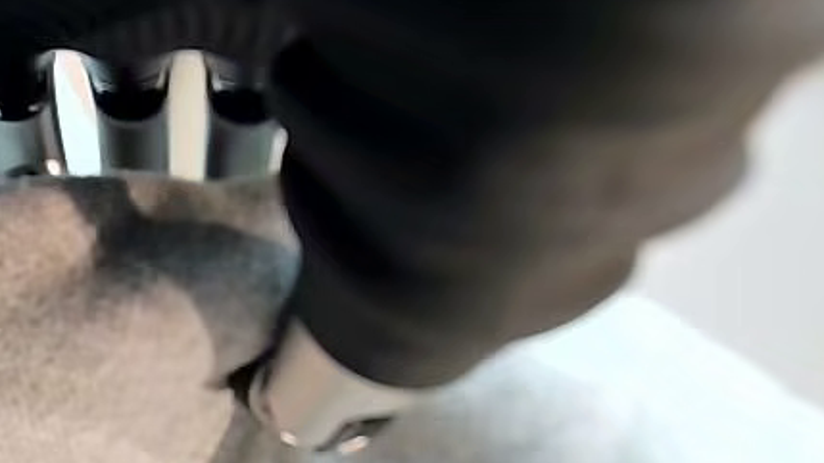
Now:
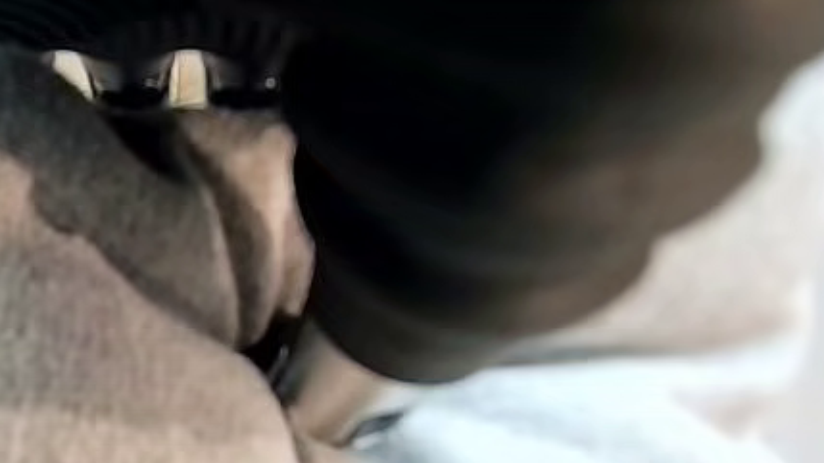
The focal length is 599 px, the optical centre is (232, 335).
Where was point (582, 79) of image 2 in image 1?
on the gripper
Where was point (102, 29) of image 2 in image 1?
on the gripper
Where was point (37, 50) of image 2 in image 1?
on the gripper
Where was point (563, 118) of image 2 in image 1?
on the gripper
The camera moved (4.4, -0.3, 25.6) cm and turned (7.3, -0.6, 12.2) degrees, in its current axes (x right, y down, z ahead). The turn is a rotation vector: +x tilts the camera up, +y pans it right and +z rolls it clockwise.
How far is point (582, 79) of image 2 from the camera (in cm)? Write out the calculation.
Match in image 1: it moves with the camera, so can't triangulate
Estimated depth: about 4.5 cm
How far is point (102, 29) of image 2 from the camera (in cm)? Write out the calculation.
Match in image 1: it moves with the camera, so can't triangulate
Estimated depth: about 7.7 cm
